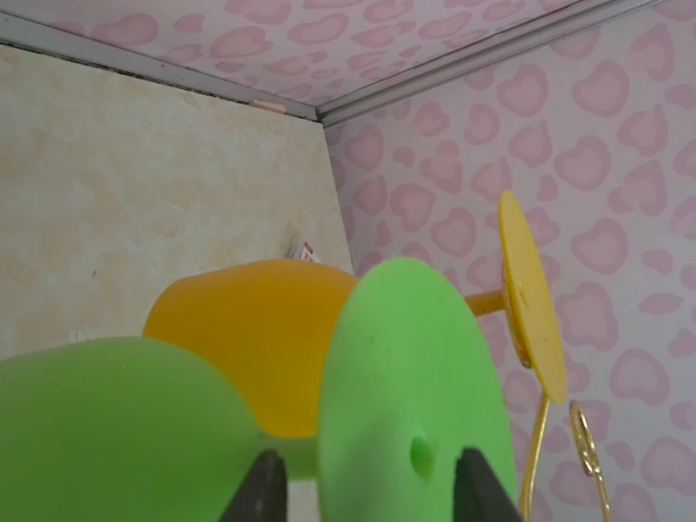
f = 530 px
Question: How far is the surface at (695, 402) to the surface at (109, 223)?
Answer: 0.725 m

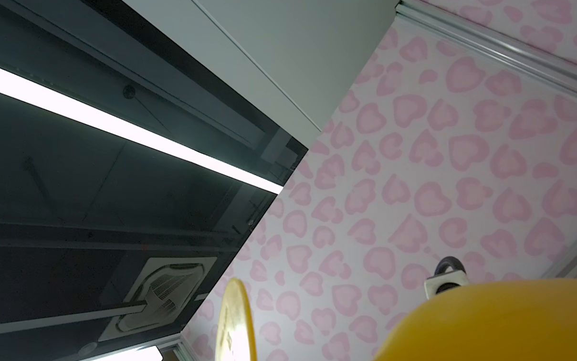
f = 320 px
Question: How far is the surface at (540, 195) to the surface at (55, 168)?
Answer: 2.664 m

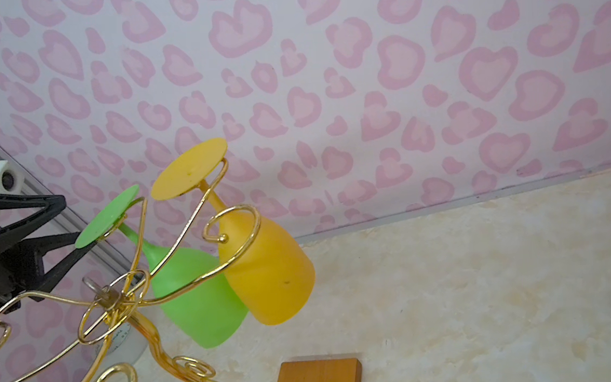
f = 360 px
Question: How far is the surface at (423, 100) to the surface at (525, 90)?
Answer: 0.138 m

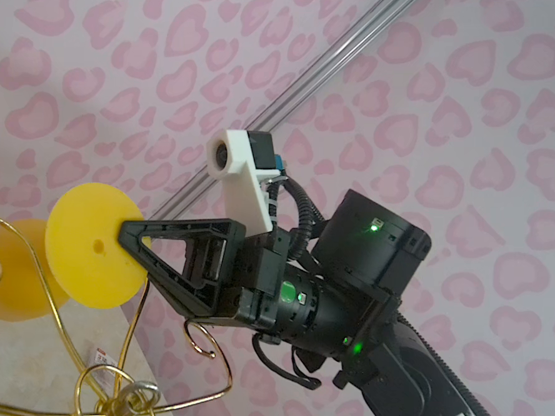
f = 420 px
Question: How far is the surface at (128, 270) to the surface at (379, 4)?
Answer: 0.737 m

